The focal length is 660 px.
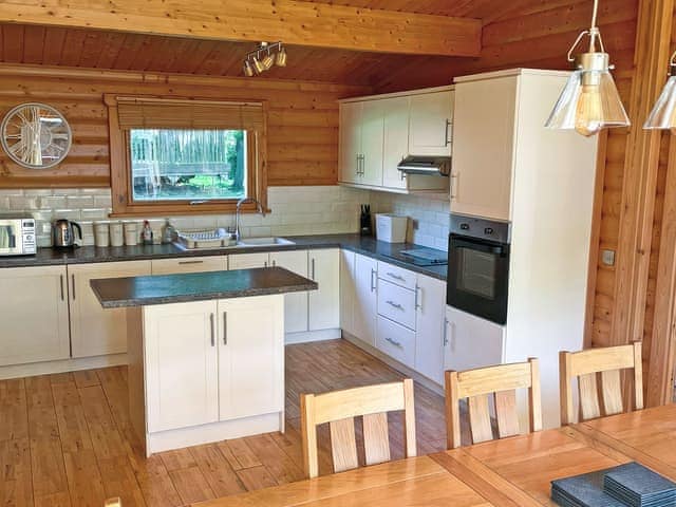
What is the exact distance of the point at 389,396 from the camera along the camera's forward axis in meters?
2.08

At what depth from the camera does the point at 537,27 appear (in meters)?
4.19

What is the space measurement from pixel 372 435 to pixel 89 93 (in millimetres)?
4202

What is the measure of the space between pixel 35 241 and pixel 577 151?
377cm

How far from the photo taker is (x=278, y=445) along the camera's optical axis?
12.5ft

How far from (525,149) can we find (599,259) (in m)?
0.81

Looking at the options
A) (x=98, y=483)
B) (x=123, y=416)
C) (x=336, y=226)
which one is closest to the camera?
(x=98, y=483)

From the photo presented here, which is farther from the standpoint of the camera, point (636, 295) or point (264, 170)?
point (264, 170)

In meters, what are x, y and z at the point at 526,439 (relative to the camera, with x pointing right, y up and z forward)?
(0.60, -0.60, 2.12)

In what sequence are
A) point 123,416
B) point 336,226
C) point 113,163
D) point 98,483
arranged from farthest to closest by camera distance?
point 336,226 → point 113,163 → point 123,416 → point 98,483

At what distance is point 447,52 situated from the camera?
4703 millimetres

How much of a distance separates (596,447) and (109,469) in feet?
8.24

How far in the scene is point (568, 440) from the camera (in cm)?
212

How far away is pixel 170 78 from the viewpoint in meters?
5.47

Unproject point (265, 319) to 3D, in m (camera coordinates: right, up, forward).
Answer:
(-0.41, -0.37, 3.76)

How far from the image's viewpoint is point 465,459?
198cm

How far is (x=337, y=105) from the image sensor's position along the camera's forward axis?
242 inches

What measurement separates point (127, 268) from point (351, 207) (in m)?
2.29

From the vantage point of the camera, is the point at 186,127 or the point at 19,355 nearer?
the point at 19,355

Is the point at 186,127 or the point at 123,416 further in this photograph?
the point at 186,127

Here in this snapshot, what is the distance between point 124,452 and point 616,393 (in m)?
2.59

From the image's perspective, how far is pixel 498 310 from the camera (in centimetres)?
379

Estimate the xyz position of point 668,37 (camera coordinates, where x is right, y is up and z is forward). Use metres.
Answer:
(1.64, 1.07, 3.30)
